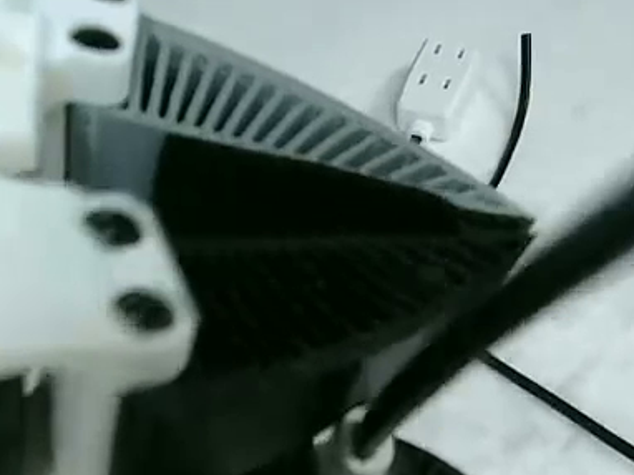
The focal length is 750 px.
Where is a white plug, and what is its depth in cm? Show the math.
Pixel: (437, 93)
Opposite edges: (407, 80), (468, 104)
Span in pixels = √((468 - 407)² + (104 - 80)²) = 66 px
Actual span ≈ 3.2 cm
Distance = focal length · actual span / span in pixels = 750 · 3.2 / 66 = 36.4 cm
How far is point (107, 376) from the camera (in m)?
0.078
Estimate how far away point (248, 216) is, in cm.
11.4
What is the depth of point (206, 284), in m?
0.094
